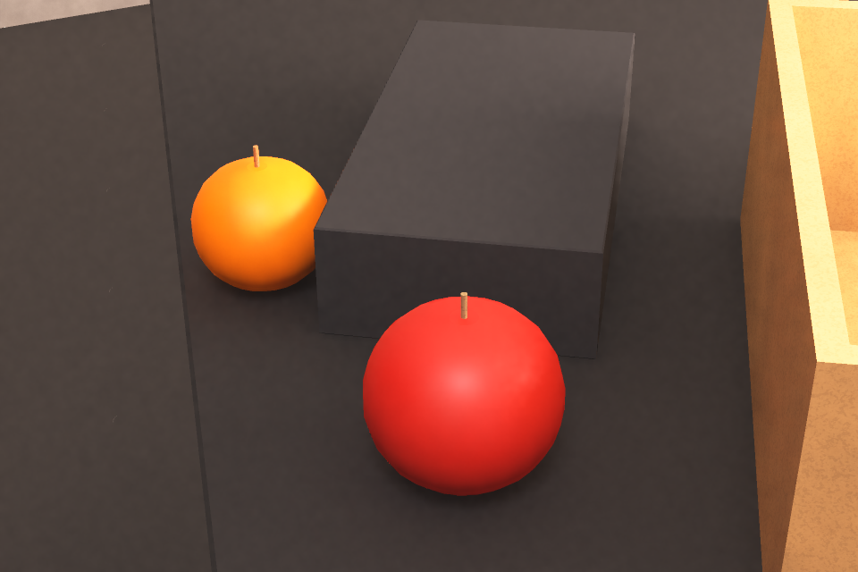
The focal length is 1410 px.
Input: the depth at pixel (567, 373) in inches? Answer in a sentence.
Output: The distance from the camera to pixel (567, 373) is 24.2 inches.
Input: The box at (483, 181) — depth in inches? Answer in a sentence.
Output: The box at (483, 181) sits 25.4 inches from the camera.
Input: Judging from the image, how far is the box at (483, 181) from pixel (369, 362) in inches? Answer in a sentence.
Output: Measured point to point, the box at (483, 181) and pixel (369, 362) are 5.7 inches apart.
Input: does the camera sit more than 40 inches from pixel (369, 362)
True or false?
Output: False.
Input: Checking: how far is pixel (401, 135) from my camera right now in inches? Answer in a sentence.
Output: The distance between the camera and pixel (401, 135) comes out to 27.1 inches.
Input: What distance separates pixel (567, 373) from pixel (492, 391) in inches? Answer in a sentence.
Output: Pixel (567, 373) and pixel (492, 391) are 4.6 inches apart.
Input: Where along the depth axis is pixel (756, 215), counting from the camera in inches? Answer in a sentence.
Output: The estimated depth of pixel (756, 215) from the camera is 25.1 inches.
